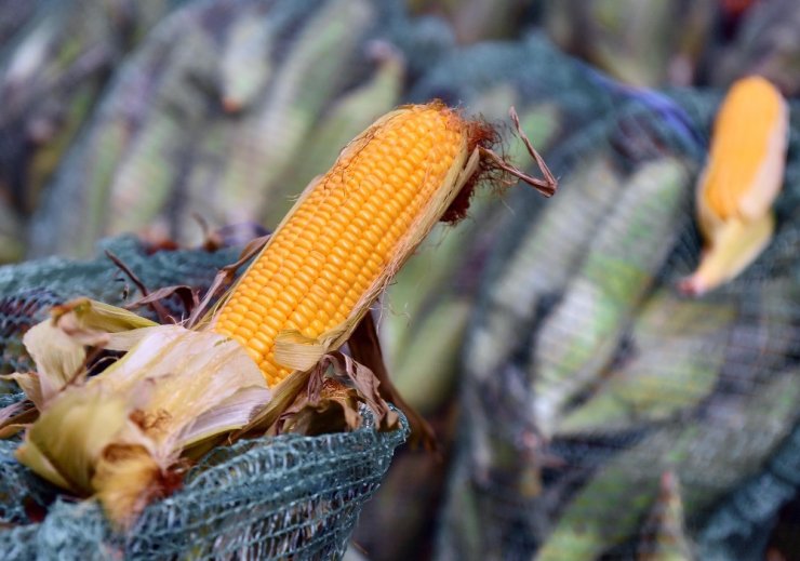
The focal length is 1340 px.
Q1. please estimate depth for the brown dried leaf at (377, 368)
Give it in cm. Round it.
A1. 68 centimetres

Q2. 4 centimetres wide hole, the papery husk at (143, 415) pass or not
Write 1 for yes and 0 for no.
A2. 0

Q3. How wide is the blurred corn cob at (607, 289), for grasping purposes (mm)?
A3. 50 millimetres

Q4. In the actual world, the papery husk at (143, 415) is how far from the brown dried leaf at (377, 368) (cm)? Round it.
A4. 15 centimetres

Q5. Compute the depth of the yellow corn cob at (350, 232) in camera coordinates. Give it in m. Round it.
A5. 0.66 metres

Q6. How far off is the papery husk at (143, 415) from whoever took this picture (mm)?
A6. 560 millimetres

